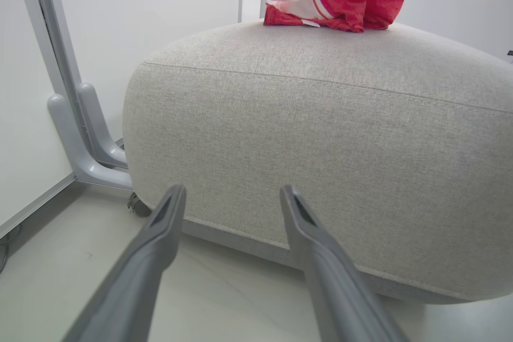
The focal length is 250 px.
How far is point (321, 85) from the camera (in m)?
0.246
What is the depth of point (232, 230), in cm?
35.9
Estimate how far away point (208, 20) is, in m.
1.019
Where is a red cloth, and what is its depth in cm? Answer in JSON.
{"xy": [349, 15], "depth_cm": 30.9}
